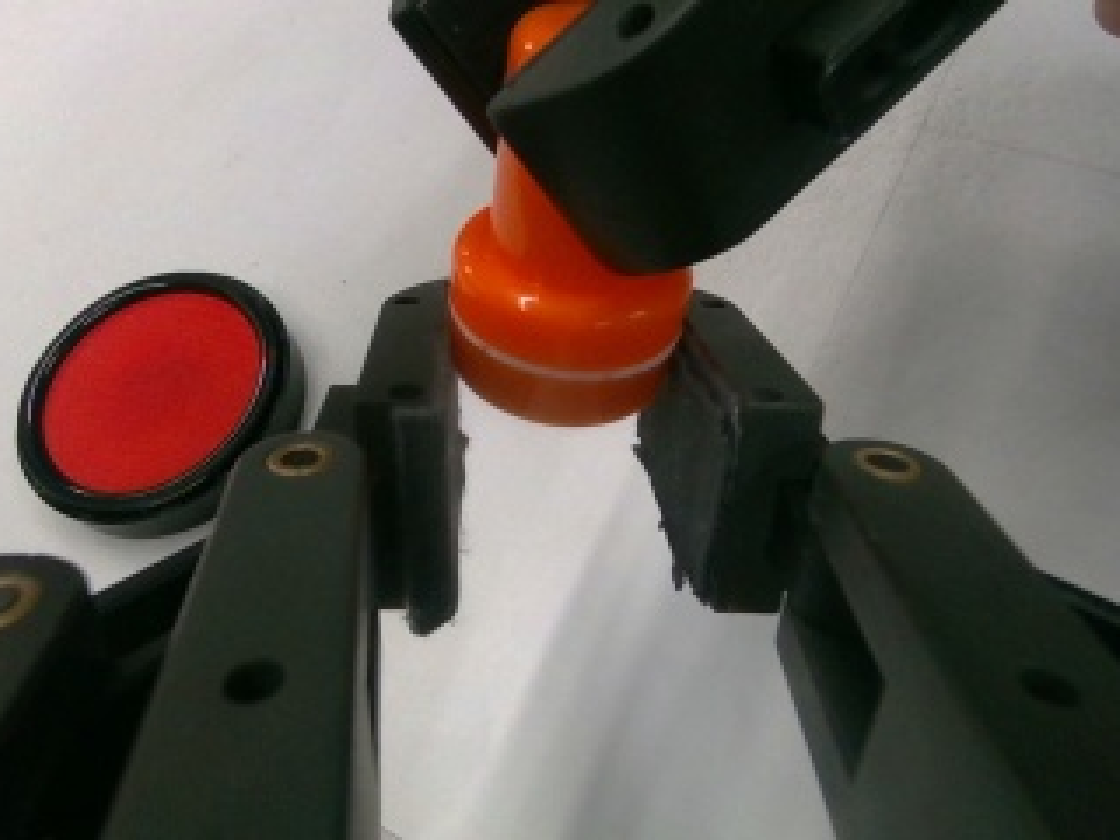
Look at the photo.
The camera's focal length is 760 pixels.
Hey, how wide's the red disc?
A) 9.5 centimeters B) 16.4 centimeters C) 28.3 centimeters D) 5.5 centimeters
D)
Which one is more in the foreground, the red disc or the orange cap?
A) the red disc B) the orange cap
B)
